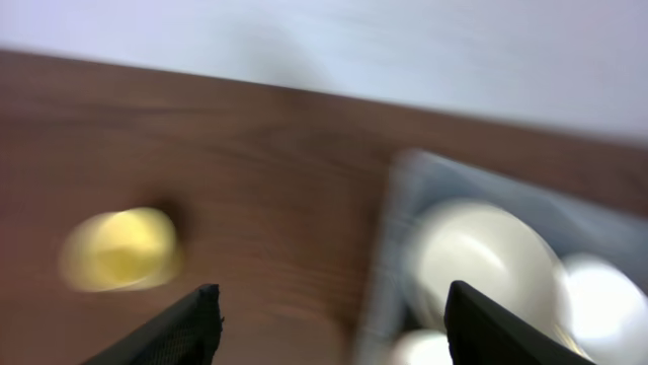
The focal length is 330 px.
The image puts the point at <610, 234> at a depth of thirty-seven centimetres.
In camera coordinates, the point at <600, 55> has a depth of forty-two centimetres.
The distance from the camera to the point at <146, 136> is forty-eight centimetres.
